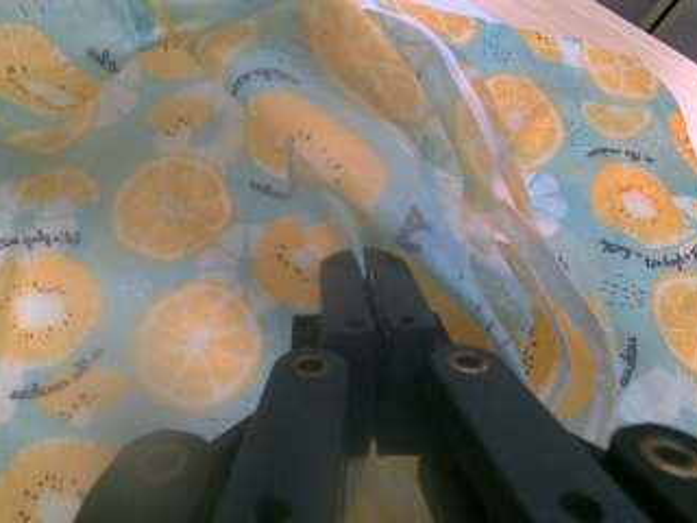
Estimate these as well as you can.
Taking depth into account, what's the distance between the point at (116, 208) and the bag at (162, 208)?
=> Around 0.018 m, point to point.
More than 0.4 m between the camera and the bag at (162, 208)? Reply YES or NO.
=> NO
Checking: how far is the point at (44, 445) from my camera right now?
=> It's 0.142 m away.
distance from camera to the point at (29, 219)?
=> About 0.177 m.
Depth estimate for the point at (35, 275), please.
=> Roughly 0.171 m.
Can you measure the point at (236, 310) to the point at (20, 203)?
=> Roughly 0.096 m in a straight line.
